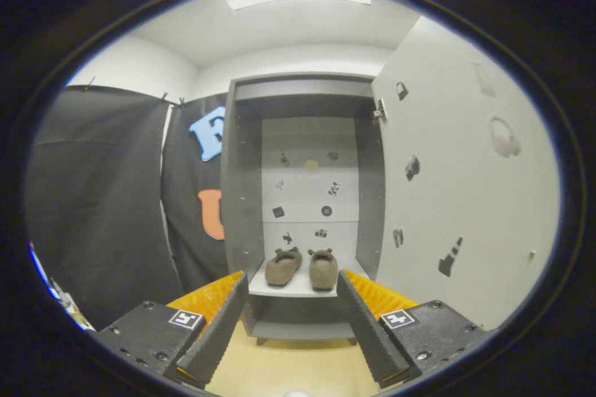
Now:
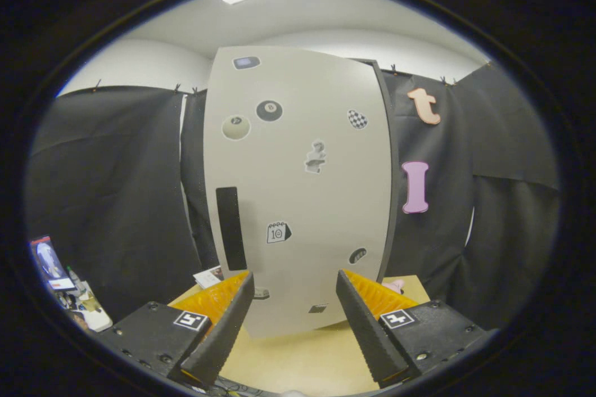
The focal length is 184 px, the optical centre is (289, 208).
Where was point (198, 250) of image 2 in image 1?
[178, 271]
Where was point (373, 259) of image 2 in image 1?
hidden
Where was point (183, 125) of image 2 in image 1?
[165, 138]
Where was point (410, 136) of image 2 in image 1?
hidden
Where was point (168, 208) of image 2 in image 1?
[147, 226]
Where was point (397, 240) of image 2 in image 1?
hidden
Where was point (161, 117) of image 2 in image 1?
[145, 128]
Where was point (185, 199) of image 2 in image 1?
[165, 217]
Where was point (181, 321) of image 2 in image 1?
on the gripper
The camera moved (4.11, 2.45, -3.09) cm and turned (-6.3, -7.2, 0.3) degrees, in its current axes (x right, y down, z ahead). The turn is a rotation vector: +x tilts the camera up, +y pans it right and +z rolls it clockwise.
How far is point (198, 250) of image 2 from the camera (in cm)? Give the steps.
Match in image 1: (178, 271)
Lens distortion: too large to triangulate
Depth ≈ 117.9 cm
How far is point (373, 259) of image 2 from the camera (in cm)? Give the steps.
Match in image 1: hidden, so can't triangulate
Depth ≈ 40.4 cm
